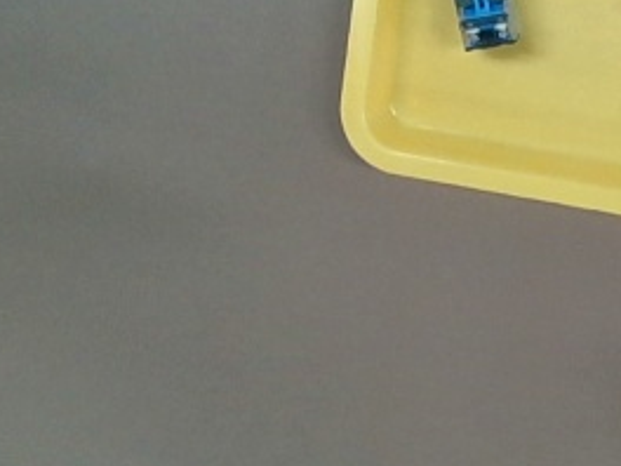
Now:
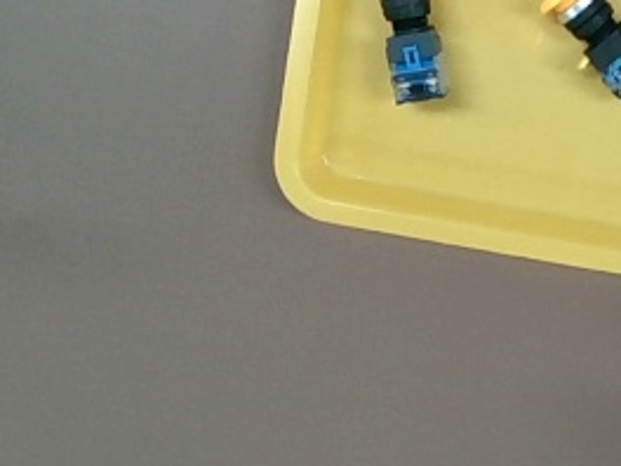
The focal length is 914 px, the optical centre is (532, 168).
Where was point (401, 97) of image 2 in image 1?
[469, 44]
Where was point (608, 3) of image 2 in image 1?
out of view
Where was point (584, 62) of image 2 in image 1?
out of view
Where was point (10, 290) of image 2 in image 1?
[84, 242]
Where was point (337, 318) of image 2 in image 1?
[406, 272]
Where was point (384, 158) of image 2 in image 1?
[453, 108]
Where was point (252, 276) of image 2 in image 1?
[321, 229]
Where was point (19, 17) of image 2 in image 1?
out of view
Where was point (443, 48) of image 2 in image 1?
out of view
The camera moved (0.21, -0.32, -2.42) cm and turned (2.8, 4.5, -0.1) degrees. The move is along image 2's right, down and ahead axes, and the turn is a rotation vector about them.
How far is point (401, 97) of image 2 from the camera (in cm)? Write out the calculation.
Same point in image 1: (469, 44)
Lens distortion: small
Without the rotation = (469, 44) rotated by (-2.8, -4.5, 0.1) degrees = (397, 88)
Disparity in y = 88 - 97 = -9 px, too small to triangulate
Estimated depth: about 53.8 cm
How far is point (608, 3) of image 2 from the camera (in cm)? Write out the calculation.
Same point in image 1: out of view, so can't triangulate
Estimated depth: about 53.9 cm
